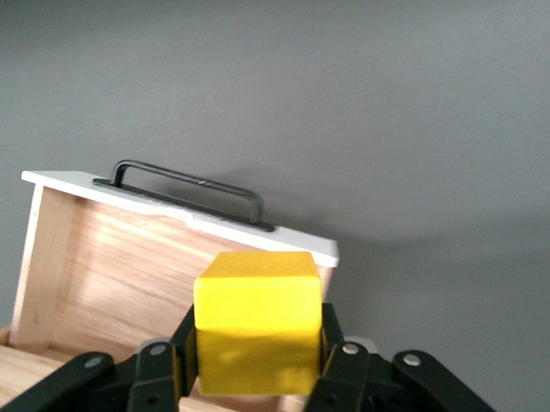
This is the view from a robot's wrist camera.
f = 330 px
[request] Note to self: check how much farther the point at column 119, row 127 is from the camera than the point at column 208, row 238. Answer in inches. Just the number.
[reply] 4.0
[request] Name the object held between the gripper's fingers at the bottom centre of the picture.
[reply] A block
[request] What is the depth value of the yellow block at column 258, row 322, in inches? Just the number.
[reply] 5.1
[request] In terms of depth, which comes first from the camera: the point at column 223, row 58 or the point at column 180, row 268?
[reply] point at column 180, row 268
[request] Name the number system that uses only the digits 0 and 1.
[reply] Binary
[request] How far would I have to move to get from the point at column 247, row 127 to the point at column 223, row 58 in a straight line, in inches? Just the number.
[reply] 3.8
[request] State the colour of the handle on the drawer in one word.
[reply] Black
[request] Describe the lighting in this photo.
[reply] The lighting is uneven, with bright light on the wooden drawer and a dim grey background.
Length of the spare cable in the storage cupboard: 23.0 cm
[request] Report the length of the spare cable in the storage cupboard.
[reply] The spare cable is 23.0 cm long.
